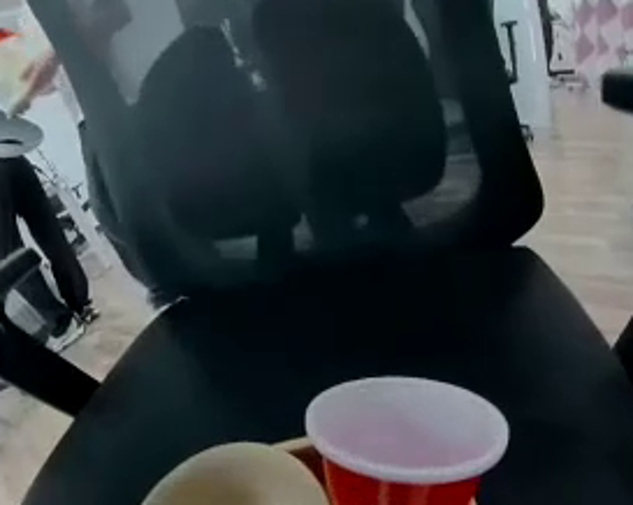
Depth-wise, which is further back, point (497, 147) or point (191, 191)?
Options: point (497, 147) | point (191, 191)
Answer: point (191, 191)
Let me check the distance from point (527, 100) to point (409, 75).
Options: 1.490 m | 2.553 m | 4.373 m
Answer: 2.553 m
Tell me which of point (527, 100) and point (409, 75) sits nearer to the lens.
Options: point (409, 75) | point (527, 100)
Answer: point (409, 75)
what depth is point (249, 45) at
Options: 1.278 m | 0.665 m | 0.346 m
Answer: 0.346 m
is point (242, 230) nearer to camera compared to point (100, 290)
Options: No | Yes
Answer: Yes
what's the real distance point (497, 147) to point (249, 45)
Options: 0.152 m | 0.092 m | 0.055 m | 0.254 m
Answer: 0.254 m
